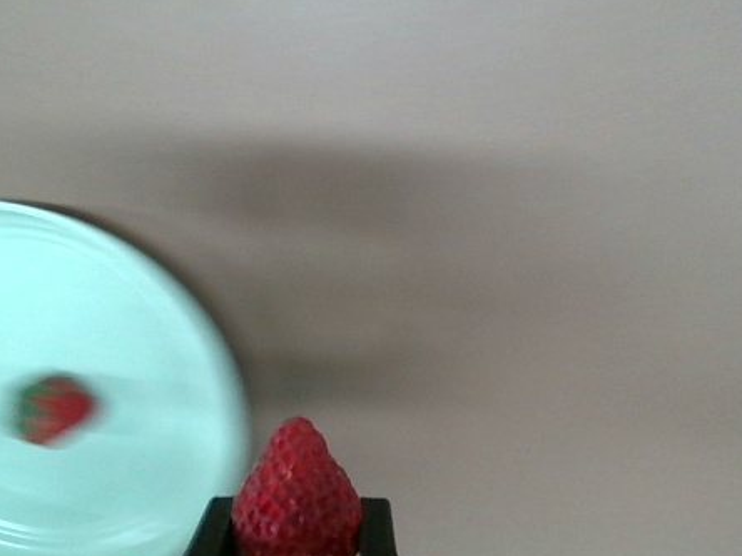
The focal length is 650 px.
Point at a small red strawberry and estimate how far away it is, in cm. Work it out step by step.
Position in the image: (294, 506)
Edge pixels: (233, 509), (361, 509)
Size in pixels = 361 - 233 = 128 px
Physical size ~ 2.9 cm
Depth = focal length * physical size / size in pixels = 650 * 2.9 / 128 = 14.7 cm
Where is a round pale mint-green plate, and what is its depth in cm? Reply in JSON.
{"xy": [132, 319], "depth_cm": 28.8}
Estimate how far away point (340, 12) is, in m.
0.25
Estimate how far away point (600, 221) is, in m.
0.28
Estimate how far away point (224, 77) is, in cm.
25.8
